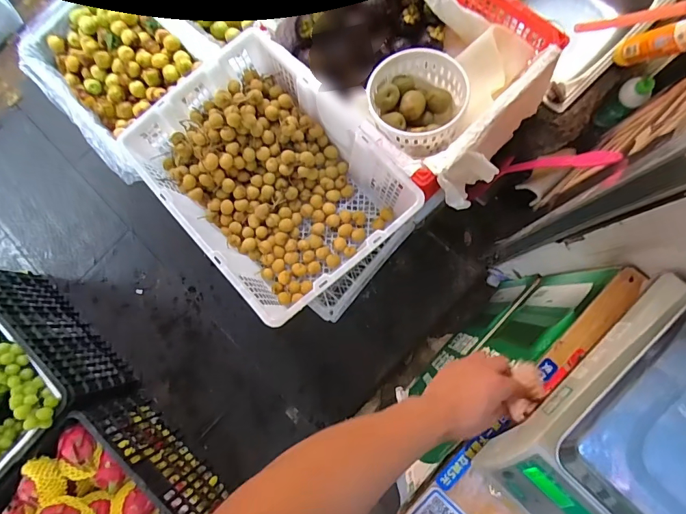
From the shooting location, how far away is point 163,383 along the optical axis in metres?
1.26

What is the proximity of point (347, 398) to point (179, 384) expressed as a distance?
0.49m

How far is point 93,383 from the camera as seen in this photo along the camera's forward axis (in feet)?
3.50

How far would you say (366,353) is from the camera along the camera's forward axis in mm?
1204

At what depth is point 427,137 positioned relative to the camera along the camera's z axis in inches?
29.71

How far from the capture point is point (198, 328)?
4.060 feet

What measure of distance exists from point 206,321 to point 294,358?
0.29m

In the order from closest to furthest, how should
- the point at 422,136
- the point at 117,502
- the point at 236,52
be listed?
the point at 422,136, the point at 236,52, the point at 117,502

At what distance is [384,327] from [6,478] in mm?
988

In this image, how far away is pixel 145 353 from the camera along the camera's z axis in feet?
4.21

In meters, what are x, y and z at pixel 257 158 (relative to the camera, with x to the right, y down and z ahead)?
(-0.176, -0.204, 0.865)

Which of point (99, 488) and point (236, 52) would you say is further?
point (99, 488)

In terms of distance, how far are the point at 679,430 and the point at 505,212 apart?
83.2 cm

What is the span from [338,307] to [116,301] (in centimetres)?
77.5

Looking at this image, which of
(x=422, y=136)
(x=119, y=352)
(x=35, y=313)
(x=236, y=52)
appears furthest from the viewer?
(x=119, y=352)

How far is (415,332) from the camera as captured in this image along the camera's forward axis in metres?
1.21

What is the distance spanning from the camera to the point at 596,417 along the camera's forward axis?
0.41 metres

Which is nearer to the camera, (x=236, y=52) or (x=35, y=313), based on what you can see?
(x=236, y=52)

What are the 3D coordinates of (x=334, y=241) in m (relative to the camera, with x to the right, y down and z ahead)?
(-0.017, -0.033, 0.887)

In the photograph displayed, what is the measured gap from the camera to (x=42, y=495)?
0.93 m

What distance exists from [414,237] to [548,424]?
2.510ft

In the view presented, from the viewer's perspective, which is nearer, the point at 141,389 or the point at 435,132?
the point at 435,132

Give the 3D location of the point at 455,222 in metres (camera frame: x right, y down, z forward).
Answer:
(0.327, -0.100, 1.213)
